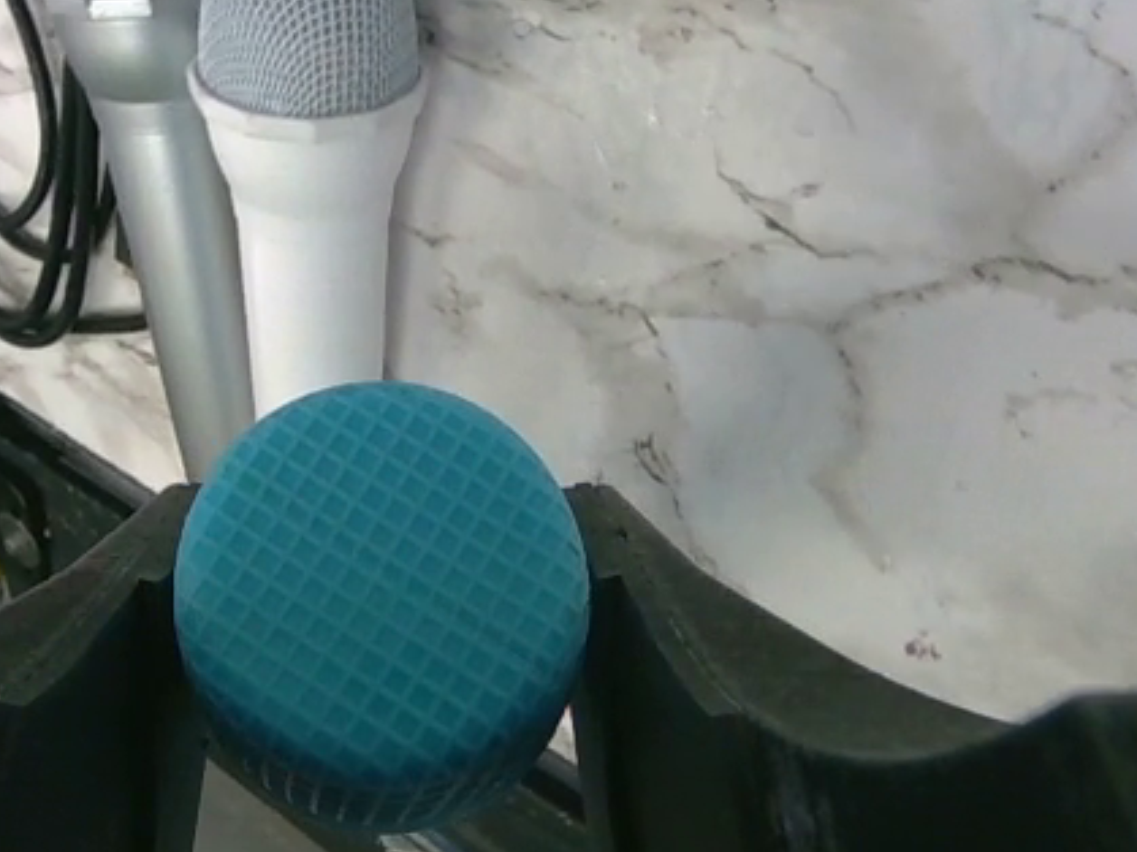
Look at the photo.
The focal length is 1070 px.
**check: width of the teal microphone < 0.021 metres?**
no

